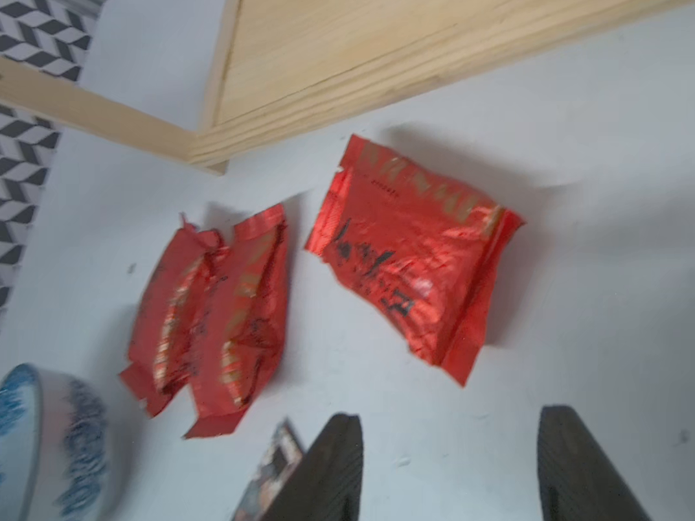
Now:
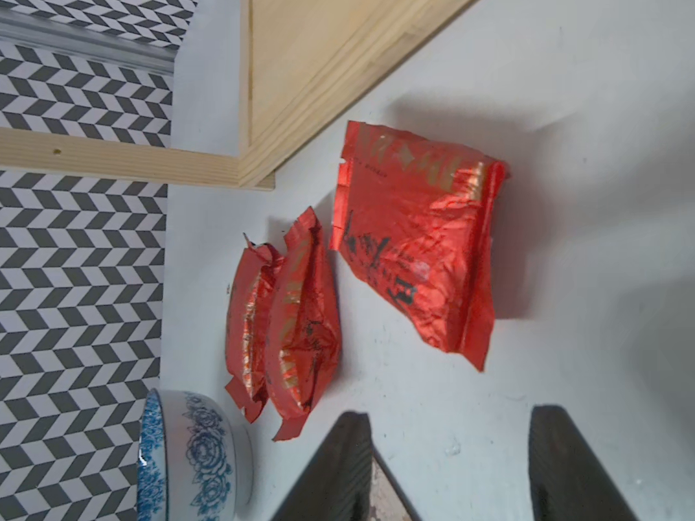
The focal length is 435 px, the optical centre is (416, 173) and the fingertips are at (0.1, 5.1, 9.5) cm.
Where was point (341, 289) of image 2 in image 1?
[294, 291]
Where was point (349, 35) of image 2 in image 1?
[364, 57]
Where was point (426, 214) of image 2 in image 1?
[437, 238]
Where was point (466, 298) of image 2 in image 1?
[458, 320]
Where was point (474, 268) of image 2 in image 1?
[471, 295]
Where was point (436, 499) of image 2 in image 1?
[375, 507]
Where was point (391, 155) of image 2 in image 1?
[405, 179]
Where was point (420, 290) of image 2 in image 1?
[417, 305]
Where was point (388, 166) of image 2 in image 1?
[401, 187]
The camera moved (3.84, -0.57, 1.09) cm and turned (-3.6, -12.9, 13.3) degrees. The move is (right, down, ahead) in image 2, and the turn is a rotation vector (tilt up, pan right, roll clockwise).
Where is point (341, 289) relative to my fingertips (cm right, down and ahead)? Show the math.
Match in image 1: (294, 291)
Lens distortion: small
With the camera's turn undone = (294, 291) rotated by (3.6, 12.9, -13.3) degrees = (421, 272)
Shift in x = 421 - 341 = 80 px
Pixels from centre = 421 - 416 = 5 px
Depth = (focal length * move right - pixels from centre * move ahead) / shift = (435 * 3.84 - 5 * 1.09) / 80 = (1670.4 - 5.45) / 80 = 1664.95 / 80 = 20.8 cm
Right of the camera ~ -3.6 cm
Down from the camera ~ 5.2 cm
From the fingertips = (right, down, depth) - fingertips = (-3.6, 5.2, 20.8) - (0.1, 5.1, 9.5) = (-3.7, 0.1, 11.3) cm
Between the fingers? no
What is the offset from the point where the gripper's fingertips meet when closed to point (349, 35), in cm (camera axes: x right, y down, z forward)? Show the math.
Match in image 1: (364, 57)
Lens distortion: small
With the camera's turn undone = (364, 57) rotated by (3.6, 12.9, -13.3) degrees = (433, 32)
Shift in x = 433 - 349 = 84 px
Pixels from centre = 433 - 416 = 17 px
Depth = (focal length * move right - pixels from centre * move ahead) / shift = (435 * 3.84 - 17 * 1.09) / 84 = (1670.4 - 18.53) / 84 = 1651.87 / 84 = 19.7 cm
Right of the camera ~ -3.0 cm
Down from the camera ~ -5.8 cm
From the fingertips = (right, down, depth) - fingertips = (-3.0, -5.8, 19.7) - (0.1, 5.1, 9.5) = (-3.1, -10.9, 10.2) cm
Between the fingers? no
